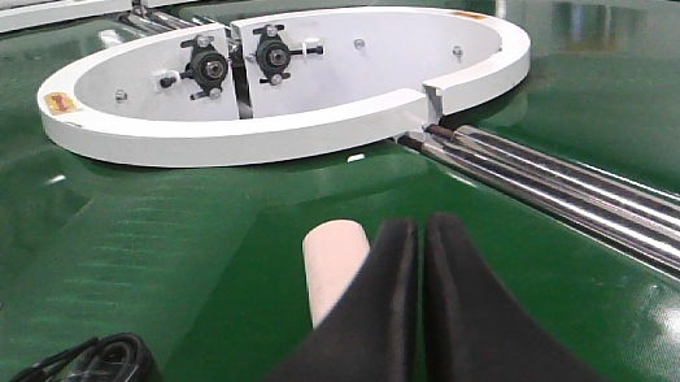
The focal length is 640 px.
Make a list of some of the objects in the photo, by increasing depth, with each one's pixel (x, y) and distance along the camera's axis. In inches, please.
1. white roll: [334, 252], 14.4 in
2. white curved frame: [73, 124], 25.7 in
3. black valve: [208, 66], 40.9 in
4. black valve: [273, 56], 43.9 in

